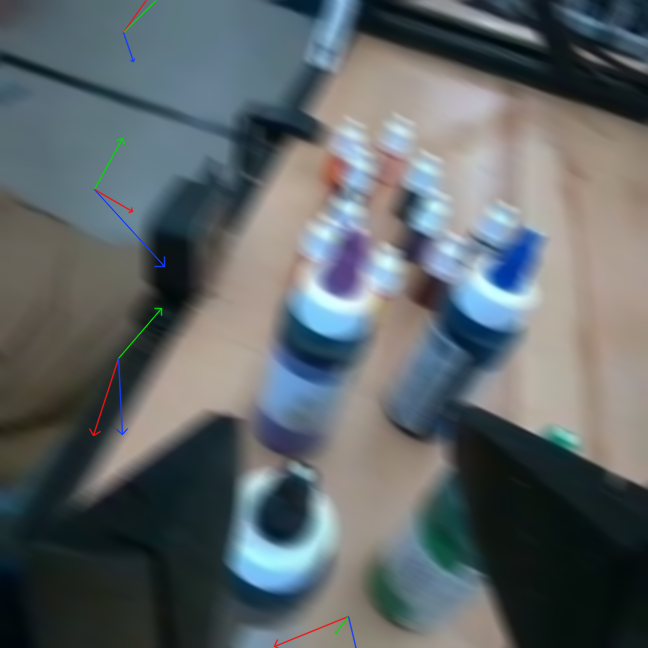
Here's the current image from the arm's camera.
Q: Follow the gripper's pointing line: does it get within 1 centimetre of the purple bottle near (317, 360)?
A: No
